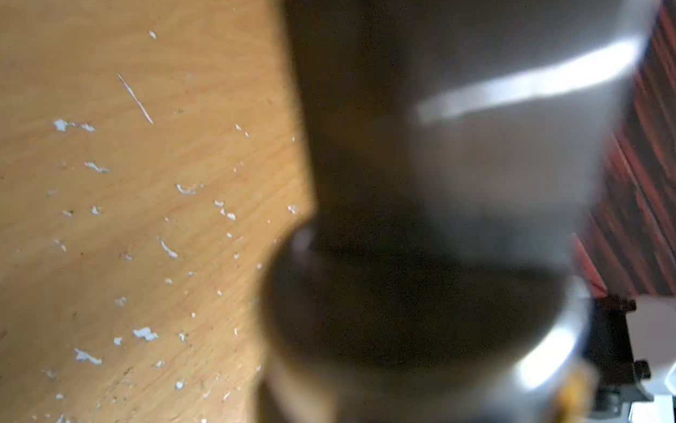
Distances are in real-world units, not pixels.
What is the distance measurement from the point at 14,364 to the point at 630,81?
0.603 meters

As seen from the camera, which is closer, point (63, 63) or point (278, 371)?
point (278, 371)

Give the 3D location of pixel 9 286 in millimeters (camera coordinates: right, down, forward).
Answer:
(-144, 33, 191)

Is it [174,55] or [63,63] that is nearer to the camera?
[63,63]

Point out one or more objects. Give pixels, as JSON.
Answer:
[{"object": "sickle", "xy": [432, 299]}]

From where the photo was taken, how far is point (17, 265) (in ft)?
0.641

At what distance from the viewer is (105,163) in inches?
9.03

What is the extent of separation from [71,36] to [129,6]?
0.043 metres

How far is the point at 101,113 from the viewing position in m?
0.237

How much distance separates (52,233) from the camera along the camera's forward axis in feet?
0.676

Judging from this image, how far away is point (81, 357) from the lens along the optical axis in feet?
0.640

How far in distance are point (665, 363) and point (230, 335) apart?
0.293 m

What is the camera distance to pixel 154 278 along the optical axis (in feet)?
0.732

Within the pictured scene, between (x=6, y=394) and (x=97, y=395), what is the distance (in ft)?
0.102

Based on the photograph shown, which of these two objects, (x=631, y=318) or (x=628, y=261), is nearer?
(x=631, y=318)

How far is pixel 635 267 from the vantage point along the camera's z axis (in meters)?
0.501

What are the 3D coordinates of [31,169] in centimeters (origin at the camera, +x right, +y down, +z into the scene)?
(-14.7, -1.8, 21.1)

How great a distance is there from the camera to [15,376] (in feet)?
0.596
